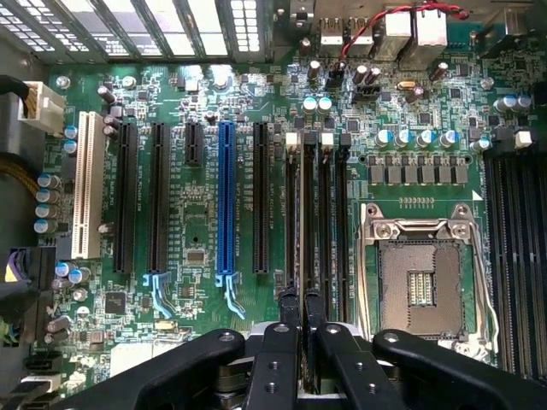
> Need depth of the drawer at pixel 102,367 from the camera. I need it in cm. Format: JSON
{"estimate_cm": null}
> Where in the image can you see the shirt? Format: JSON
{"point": null}
> Any shared motherboard in view? Format: JSON
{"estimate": true}
> Find an empty silver processor socket. Give the pixel, then the depth in cm. Format: JSON
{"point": [423, 286], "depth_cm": 19.9}
